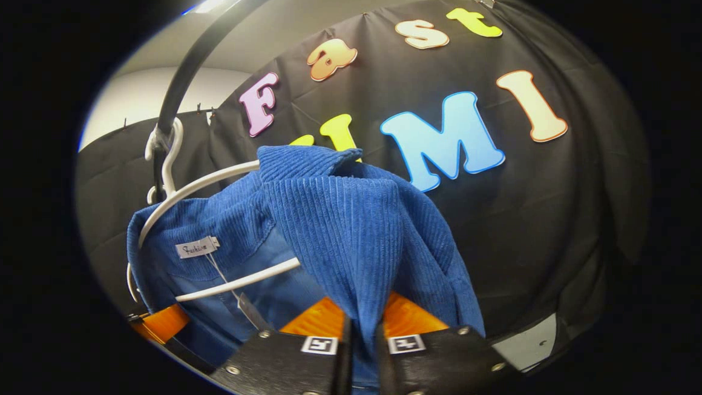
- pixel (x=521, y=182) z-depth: 17.3 inches
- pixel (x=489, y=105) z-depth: 17.0 inches
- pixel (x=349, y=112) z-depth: 24.8 inches
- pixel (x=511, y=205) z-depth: 18.5 inches
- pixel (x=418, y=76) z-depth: 19.8 inches
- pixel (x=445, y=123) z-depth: 20.2 inches
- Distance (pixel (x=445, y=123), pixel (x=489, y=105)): 7.2 inches
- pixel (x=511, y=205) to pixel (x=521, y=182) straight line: 3.6 inches
